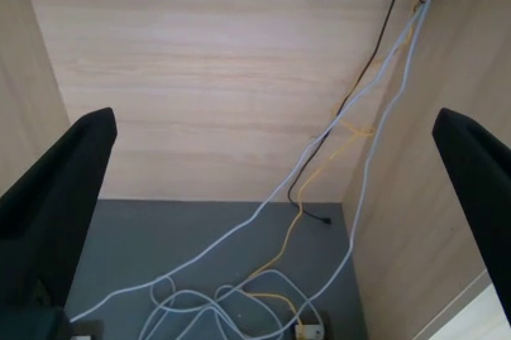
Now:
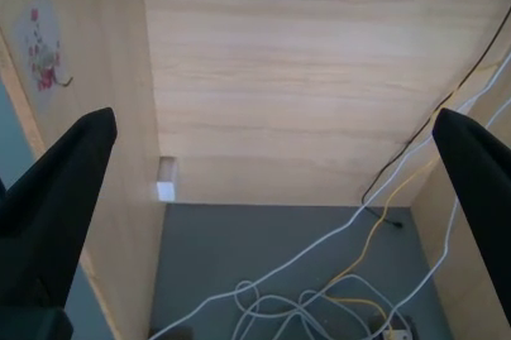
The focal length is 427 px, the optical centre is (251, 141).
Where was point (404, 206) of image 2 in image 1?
[335, 202]
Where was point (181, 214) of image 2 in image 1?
[110, 207]
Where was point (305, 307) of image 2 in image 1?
[219, 302]
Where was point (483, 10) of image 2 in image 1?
[368, 2]
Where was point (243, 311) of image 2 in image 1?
[156, 305]
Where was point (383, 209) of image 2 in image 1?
[314, 205]
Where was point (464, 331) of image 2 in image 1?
[375, 328]
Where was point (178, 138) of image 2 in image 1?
hidden
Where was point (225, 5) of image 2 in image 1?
out of view
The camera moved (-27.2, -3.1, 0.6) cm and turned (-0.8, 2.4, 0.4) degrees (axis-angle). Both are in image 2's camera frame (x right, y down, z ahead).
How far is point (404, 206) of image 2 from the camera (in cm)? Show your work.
Same point in image 1: (335, 202)
Lens distortion: small
With the camera's turn undone = (335, 202) rotated by (0.8, -2.4, -0.4) degrees = (317, 195)
Disparity in x = 317 − 404 = -87 px
Pixels from centre = 317 − 251 = 66 px
Depth = (focal length × move right − pixels from centre × move ahead) / disparity = (427 × (-27.2) − 66 × 0.6) / (-87) = (-11614.4 − 39.6) / (-87) = -11654 / (-87) = 134.0 cm
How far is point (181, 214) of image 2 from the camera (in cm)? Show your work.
Same point in image 1: (110, 207)
Lens distortion: small
With the camera's turn undone = (110, 207) rotated by (0.8, -2.4, -0.4) degrees = (91, 203)
Disparity in x = 91 − 181 = -90 px
Pixels from centre = 91 − 251 = -160 px
Depth = (focal length × move right − pixels from centre × move ahead) / disparity = (427 × (-27.2) − (-160) × 0.6) / (-90) = (-11614.4 − (-96)) / (-90) = -11518.4 / (-90) = 128.0 cm
